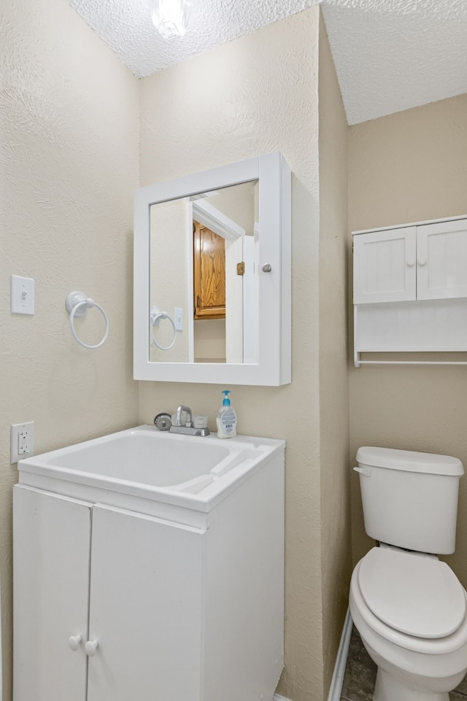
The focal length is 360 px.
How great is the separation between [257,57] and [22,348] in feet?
4.52

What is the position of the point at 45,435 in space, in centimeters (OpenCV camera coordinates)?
(-62, 28, 121)

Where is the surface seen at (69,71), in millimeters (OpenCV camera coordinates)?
(-588, -1003, 1307)

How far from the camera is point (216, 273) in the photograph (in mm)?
1385

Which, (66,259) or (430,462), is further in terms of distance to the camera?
(430,462)

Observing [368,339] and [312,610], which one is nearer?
[312,610]

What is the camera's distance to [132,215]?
1.62m

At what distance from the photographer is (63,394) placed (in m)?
1.28

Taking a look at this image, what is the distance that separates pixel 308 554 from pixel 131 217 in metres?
1.52

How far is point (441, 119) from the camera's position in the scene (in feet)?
5.73

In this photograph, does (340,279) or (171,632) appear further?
(340,279)

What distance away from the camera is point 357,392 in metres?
1.88

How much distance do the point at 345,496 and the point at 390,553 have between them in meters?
0.32

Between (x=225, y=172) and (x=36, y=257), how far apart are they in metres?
0.72

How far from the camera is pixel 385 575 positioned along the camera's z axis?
1.32 meters

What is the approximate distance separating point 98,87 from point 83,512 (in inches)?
61.0

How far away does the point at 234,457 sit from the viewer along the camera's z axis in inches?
43.9

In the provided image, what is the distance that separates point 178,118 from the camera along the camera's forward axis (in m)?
1.57

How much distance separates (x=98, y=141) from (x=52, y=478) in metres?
1.25

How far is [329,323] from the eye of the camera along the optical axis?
1.45m

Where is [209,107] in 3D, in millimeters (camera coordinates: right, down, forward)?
(-100, -998, 1495)

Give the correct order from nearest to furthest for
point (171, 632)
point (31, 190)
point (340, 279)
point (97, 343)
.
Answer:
point (171, 632)
point (31, 190)
point (97, 343)
point (340, 279)

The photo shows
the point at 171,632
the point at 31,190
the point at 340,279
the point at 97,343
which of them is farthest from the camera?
the point at 340,279
